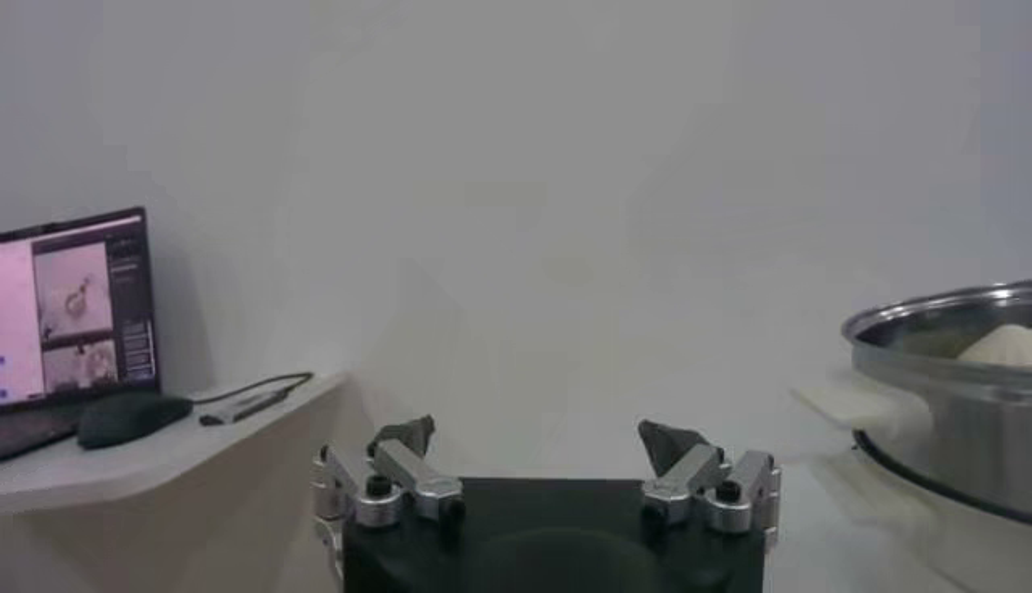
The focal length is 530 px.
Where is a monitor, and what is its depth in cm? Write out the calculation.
Position in the image: (76, 295)
Edges: (65, 222), (80, 395)
Size in the image = √((80 - 65)² + (395 - 222)²) = 174 px
Actual size ≈ 22.6 cm
Distance = focal length × actual size / size in the image = 530 × 22.6 / 174 = 68.8 cm
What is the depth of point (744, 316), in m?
0.650
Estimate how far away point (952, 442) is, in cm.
27.0
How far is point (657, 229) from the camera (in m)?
0.655
